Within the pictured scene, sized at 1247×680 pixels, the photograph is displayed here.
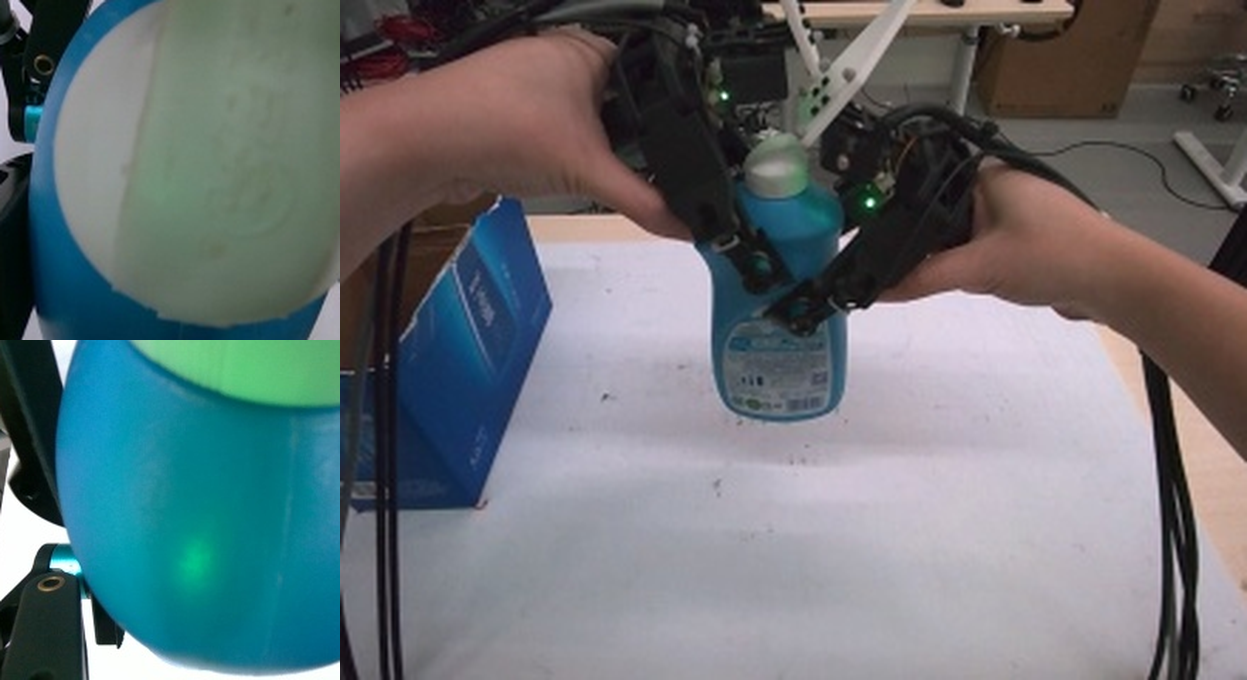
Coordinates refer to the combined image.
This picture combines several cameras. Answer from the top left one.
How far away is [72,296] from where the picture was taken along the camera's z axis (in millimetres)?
76

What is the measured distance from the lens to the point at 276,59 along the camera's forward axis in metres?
0.053

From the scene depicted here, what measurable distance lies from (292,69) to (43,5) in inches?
2.70

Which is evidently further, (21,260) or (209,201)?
(21,260)

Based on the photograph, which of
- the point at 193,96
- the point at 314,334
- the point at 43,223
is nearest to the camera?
the point at 193,96

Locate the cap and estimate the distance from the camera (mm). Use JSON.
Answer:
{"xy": [235, 132], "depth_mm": 53}

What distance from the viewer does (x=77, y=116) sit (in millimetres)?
64

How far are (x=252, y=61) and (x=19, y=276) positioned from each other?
6.0 centimetres

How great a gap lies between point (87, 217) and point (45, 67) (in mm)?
59

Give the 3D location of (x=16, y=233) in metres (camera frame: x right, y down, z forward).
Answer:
(-0.029, 0.012, 0.082)

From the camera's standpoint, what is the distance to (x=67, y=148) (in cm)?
6.5

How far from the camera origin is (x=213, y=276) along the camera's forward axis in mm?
58

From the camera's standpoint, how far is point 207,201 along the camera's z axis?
0.055 metres

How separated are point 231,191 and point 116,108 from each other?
0.020 m

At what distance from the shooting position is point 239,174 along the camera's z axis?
0.178 ft

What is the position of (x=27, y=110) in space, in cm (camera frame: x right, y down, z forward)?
(-3.8, -1.6, 11.4)

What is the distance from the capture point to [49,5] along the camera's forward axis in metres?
0.099

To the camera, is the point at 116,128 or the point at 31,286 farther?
the point at 31,286
